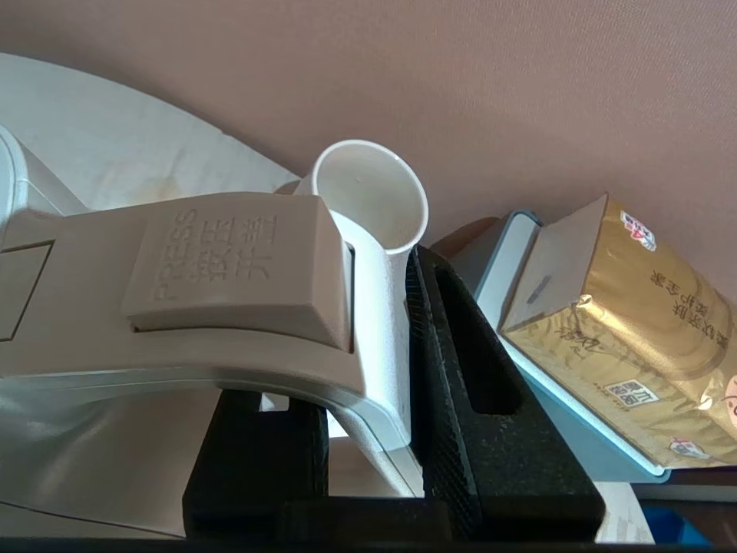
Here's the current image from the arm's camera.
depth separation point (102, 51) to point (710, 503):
348 millimetres
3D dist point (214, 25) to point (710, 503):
806 millimetres
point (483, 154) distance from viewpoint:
332 millimetres
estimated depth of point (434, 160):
346 millimetres
